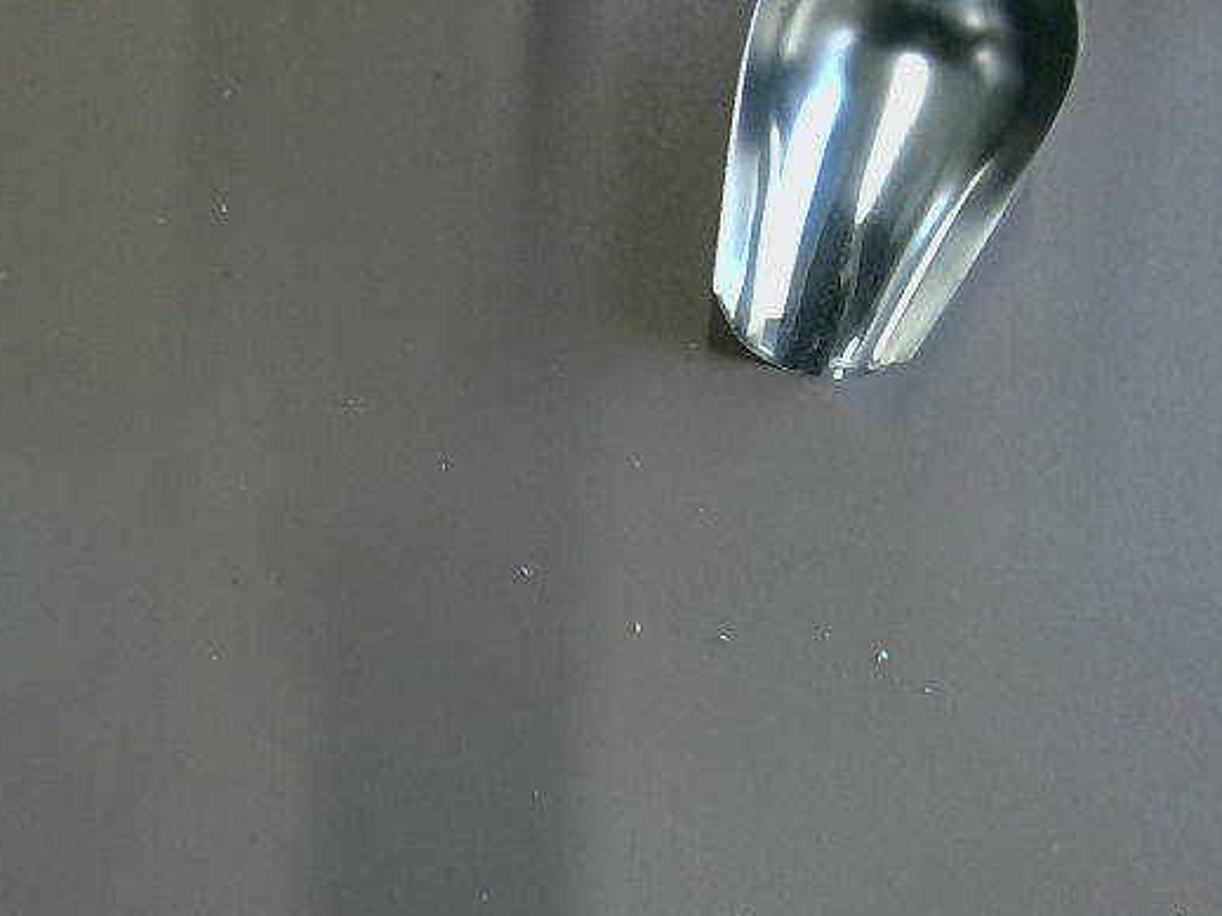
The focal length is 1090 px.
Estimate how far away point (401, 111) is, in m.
0.384
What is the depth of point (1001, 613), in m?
0.352
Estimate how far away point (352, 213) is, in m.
0.384
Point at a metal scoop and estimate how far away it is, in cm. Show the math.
Position in the image: (914, 48)
Edge pixels: (736, 118), (1024, 166)
Apparent size = sqrt((1024 - 736)**2 + (166 - 118)**2) = 292 px
Actual size ~ 8.9 cm
Depth = focal length * actual size / apparent size = 1090 * 8.9 / 292 = 33.2 cm
